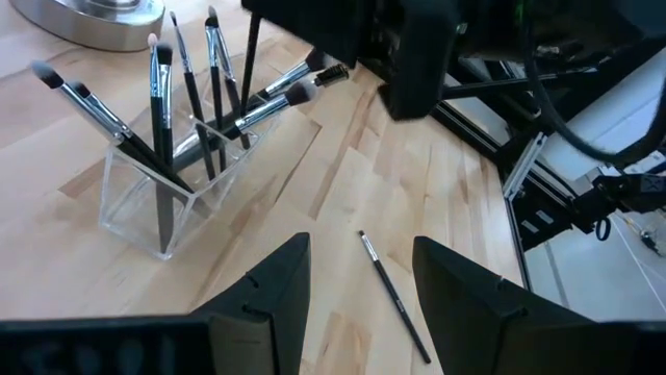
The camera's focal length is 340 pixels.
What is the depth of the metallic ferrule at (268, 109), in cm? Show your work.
Physical size ≈ 4.6 cm
Edges: (237, 127), (286, 99)
Size in the image = √((286 − 237)² + (127 − 99)²) = 56 px
Distance = focal length × physical size ÷ size in the image = 340 × 4.6 ÷ 56 = 27.9 cm
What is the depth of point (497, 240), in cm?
53.2
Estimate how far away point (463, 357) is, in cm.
7.5
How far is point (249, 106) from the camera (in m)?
0.284
